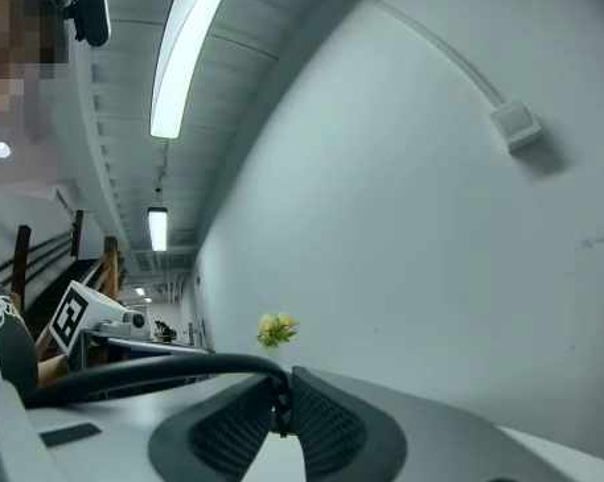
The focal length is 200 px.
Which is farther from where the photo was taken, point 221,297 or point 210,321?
point 210,321

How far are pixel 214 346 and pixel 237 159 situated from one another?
2.28 meters

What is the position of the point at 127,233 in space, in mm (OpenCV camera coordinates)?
(-2544, -204, 2339)

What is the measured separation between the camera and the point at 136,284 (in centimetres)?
291.2

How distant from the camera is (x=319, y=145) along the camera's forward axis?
0.82 m

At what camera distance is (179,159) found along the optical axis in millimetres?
1664

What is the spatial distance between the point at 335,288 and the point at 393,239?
0.921ft

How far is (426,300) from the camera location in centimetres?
46.7

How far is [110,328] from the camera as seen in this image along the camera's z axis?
0.14m

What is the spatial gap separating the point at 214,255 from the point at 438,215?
6.797 feet

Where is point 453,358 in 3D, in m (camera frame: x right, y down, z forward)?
(0.386, 0.273, 0.382)

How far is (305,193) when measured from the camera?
34.58 inches

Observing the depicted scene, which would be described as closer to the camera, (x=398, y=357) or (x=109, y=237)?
(x=398, y=357)

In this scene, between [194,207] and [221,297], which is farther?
[194,207]

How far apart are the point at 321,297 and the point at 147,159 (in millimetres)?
1948

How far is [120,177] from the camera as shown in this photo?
1.54m

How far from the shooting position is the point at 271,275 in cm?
109.2
